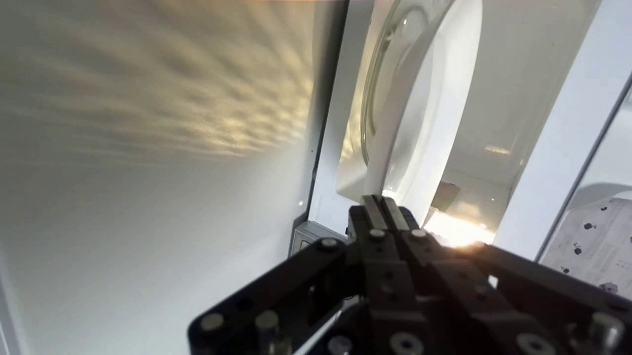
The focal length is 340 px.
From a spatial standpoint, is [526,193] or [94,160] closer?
[94,160]

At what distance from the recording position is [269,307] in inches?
3.49

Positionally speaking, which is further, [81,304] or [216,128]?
[216,128]

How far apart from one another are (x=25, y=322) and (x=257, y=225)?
20.6 centimetres

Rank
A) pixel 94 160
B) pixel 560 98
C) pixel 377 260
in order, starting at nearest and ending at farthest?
1. pixel 377 260
2. pixel 94 160
3. pixel 560 98

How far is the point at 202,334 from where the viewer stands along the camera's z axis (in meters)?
0.079

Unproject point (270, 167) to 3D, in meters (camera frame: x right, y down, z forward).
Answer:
(-0.042, -0.010, 0.352)

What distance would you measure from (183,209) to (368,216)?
179 mm

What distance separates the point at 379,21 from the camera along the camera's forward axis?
34.4 centimetres

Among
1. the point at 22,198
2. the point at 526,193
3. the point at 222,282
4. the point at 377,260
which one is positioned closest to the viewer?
the point at 377,260

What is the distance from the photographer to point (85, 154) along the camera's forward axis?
193 mm

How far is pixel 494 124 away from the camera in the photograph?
1.767 feet

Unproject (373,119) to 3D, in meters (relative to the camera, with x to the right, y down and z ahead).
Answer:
(0.076, -0.071, 0.415)

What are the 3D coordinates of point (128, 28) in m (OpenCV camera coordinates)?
(-0.102, -0.083, 0.189)

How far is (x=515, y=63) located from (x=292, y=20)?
0.379 metres

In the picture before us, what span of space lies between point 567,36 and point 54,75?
57.3 centimetres

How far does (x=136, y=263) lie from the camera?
25.0 cm

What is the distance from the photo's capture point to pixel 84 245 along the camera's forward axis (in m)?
0.211

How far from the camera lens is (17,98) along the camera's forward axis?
0.522 ft

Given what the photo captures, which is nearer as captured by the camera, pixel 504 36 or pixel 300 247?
pixel 300 247

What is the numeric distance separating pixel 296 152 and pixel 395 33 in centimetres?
17.3

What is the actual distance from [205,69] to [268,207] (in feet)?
0.575

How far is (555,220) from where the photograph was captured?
28.6 cm
